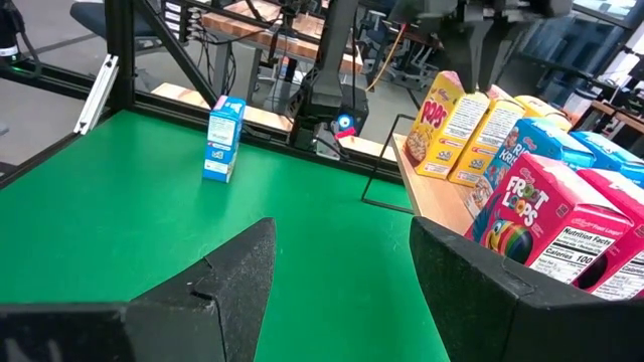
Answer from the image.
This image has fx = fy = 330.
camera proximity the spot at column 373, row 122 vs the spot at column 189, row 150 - the spot at column 189, row 150
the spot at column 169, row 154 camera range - 0.570 m
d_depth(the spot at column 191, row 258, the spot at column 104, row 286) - 0.060 m
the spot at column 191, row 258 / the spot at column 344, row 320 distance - 0.203 m
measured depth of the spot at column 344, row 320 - 0.397 m
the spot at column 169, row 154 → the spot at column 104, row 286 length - 0.275 m
